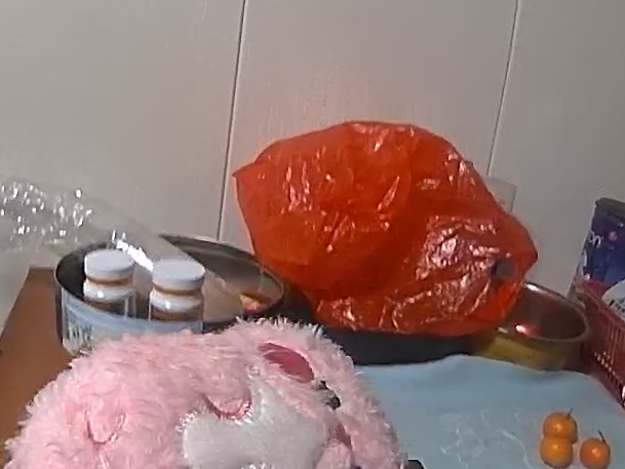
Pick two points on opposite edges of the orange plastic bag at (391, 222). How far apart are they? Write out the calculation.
Physical size ≈ 23.2 cm
Opposite edges: (311, 301), (460, 155)
Size in the image = √((460 − 311)² + (301 − 155)²) = 209 px
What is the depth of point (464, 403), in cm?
64.3
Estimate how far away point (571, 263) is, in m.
0.955
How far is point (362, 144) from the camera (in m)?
0.676
